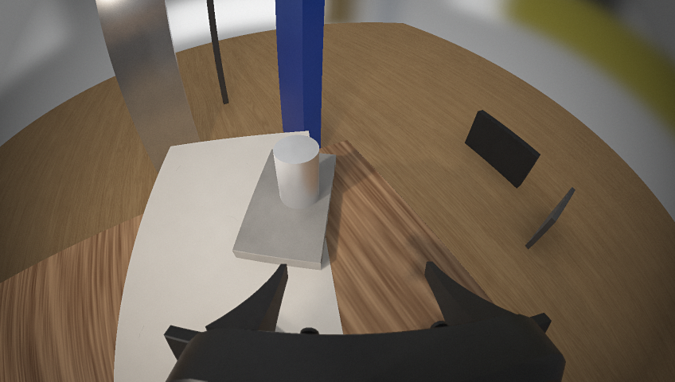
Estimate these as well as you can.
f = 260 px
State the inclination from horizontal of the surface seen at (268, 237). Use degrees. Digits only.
0
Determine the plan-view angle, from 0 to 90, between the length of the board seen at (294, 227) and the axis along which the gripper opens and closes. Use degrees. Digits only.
85
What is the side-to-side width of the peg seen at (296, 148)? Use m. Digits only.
0.04
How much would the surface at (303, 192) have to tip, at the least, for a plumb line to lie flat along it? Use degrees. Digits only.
0
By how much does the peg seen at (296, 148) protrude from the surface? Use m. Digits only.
0.06
